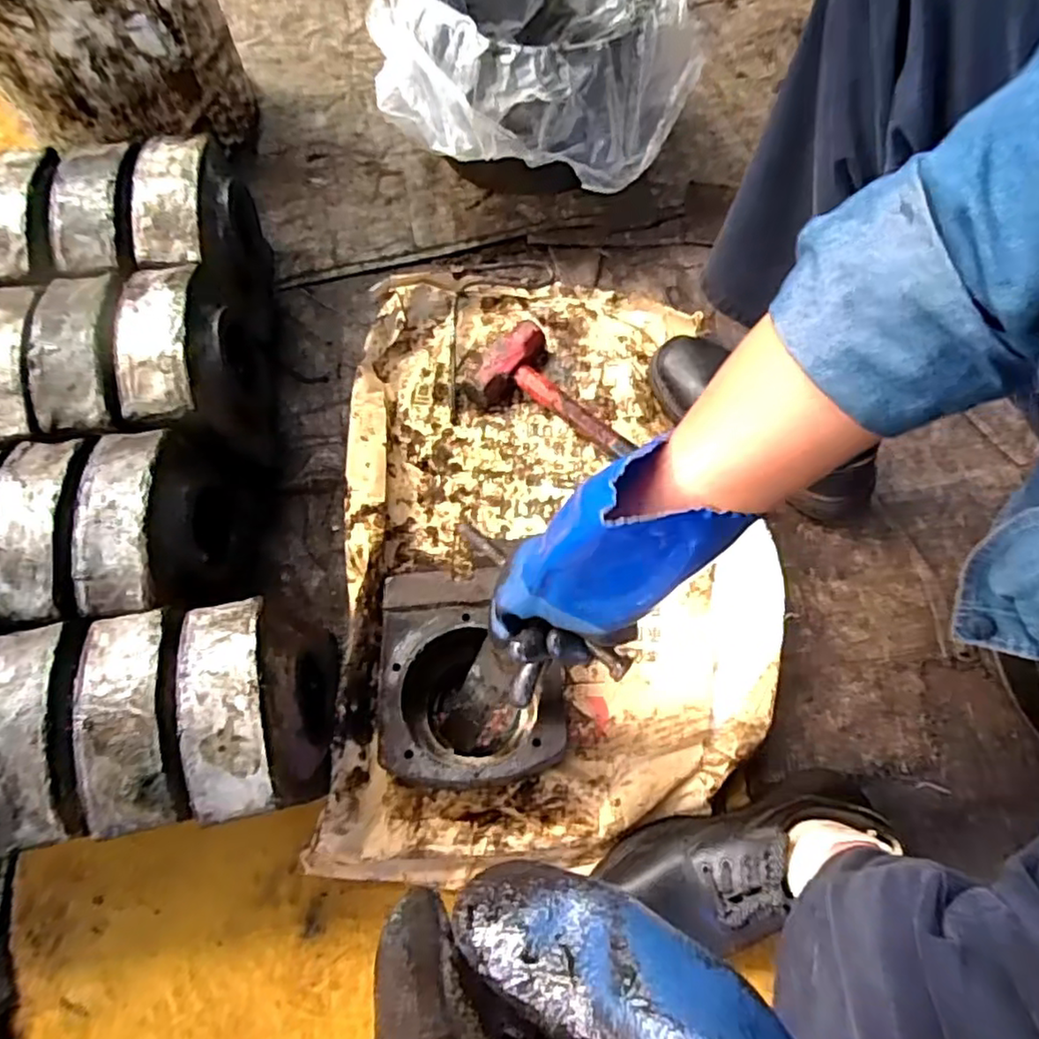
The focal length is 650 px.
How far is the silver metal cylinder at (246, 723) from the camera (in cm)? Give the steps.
Edge pixels: (257, 598), (257, 813)
Real size ≈ 17.6 cm
Size in pixels = 813 - 598 = 215 px
Distance = focal length * real size / size in pixels = 650 * 17.6 / 215 = 53.2 cm
